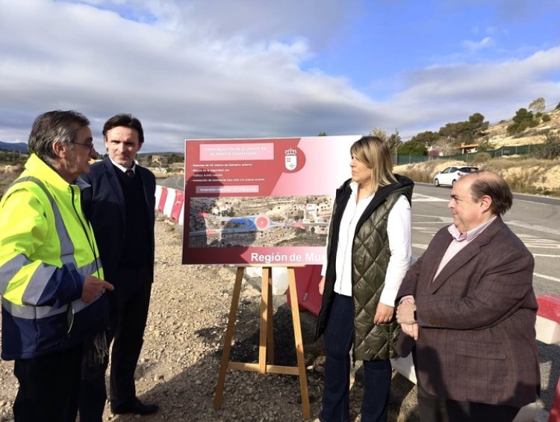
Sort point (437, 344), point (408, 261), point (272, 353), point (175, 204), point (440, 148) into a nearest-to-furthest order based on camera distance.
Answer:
1. point (437, 344)
2. point (408, 261)
3. point (272, 353)
4. point (175, 204)
5. point (440, 148)

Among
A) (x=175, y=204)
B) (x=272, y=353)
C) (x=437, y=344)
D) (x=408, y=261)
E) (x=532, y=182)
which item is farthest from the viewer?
(x=532, y=182)

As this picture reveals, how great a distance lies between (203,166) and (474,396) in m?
2.35

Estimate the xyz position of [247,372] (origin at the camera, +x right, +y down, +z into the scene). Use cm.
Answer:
(-31, 153, 335)

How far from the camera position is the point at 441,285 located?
174 cm

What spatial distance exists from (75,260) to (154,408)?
5.80ft

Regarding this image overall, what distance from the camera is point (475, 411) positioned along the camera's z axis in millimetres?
1694

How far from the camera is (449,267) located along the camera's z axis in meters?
1.73

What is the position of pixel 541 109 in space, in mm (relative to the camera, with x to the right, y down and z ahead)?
(43363, -16825, 58656)

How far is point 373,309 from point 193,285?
13.4 ft

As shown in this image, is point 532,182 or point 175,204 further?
point 532,182

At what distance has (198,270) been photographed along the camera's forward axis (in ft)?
21.3

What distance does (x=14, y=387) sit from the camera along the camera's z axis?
3.13m

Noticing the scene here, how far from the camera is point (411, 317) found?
188cm

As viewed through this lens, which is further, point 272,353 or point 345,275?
point 272,353

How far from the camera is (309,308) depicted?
406 centimetres

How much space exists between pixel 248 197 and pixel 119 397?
1.86m

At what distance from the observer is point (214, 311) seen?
4750 millimetres

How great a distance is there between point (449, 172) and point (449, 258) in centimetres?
2696

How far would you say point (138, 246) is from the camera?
254 cm

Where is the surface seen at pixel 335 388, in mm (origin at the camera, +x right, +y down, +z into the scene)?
(387, 1235, 2461)

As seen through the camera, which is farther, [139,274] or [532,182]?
[532,182]

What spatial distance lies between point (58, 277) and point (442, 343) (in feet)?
5.89
